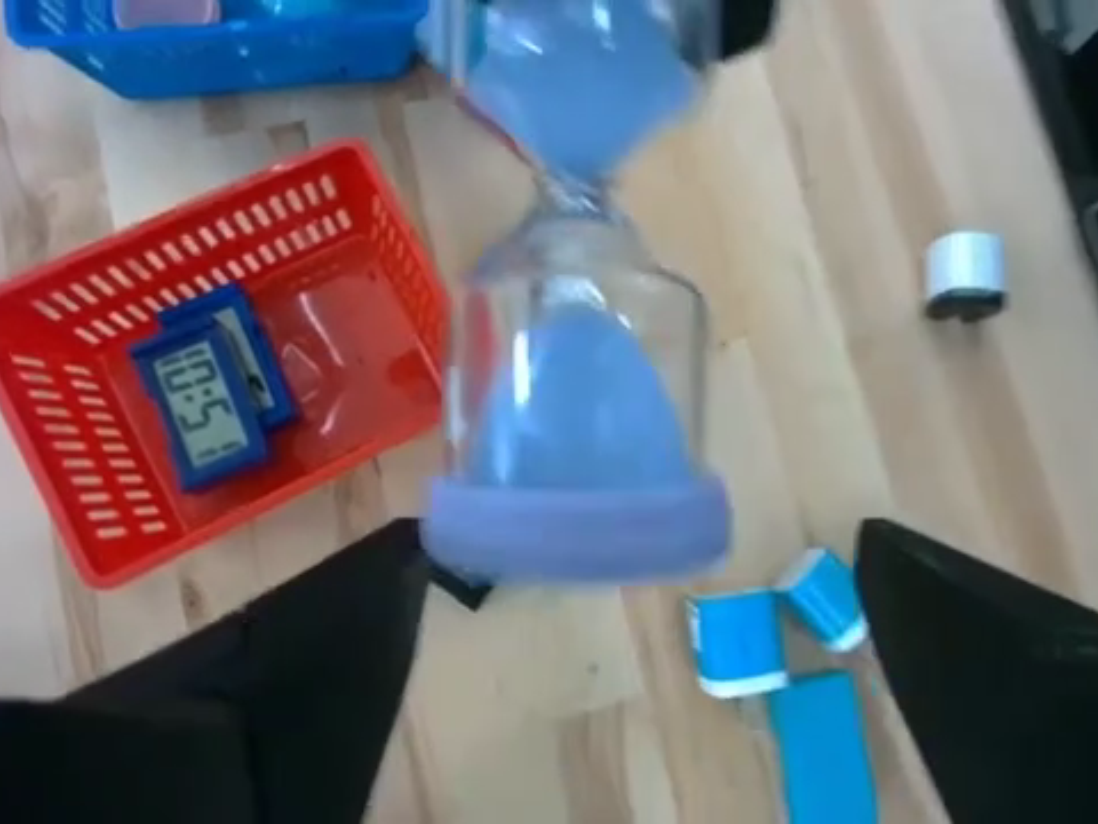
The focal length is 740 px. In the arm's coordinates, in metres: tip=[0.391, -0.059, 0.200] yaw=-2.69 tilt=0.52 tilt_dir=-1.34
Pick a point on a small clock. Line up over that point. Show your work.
Small clock: pixel (209, 408)
Going straight down, the gripper lands at: (653, 548)
Gap right in the image ~ -0.133 m
Gap up in the image ~ 0.050 m
Image right, in the arm's axes = (cos(yaw), sin(yaw)) = (cos(-2.69), sin(-2.69)) = (-0.900, -0.436)
Image up, in the arm's axes = (-sin(yaw), cos(yaw)) = (0.436, -0.900)
Move = gap right * image right + gap up * image up = -0.133 * (-0.900, -0.436) + 0.050 * (0.436, -0.900) = (0.142, 0.013) m
Goal = tip + move = (0.391, -0.059) + (0.142, 0.013) = (0.533, -0.046) m
Distance to move = sqrt(0.142**2 + 0.013**2) = 0.143 m
Lined up before the move (within 0.02 m)? 0.143 >= 0.02, so no
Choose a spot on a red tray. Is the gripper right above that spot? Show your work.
Red tray: pixel (53, 458)
Going straight down, the gripper lands at: (653, 548)
Gap right in the image ~ -0.174 m
Gap up in the image ~ 0.029 m
Image right, in the arm's axes = (cos(yaw), sin(yaw)) = (cos(-2.69), sin(-2.69)) = (-0.900, -0.436)
Image up, in the arm's axes = (-sin(yaw), cos(yaw)) = (0.436, -0.900)
Move = gap right * image right + gap up * image up = -0.174 * (-0.900, -0.436) + 0.029 * (0.436, -0.900) = (0.169, 0.050) m
Goal = tip + move = (0.391, -0.059) + (0.169, 0.050) = (0.560, -0.009) m
Distance to move = sqrt(0.169**2 + 0.050**2) = 0.176 m
Lined up (within 0.02 m)? 0.176 >= 0.02, so no
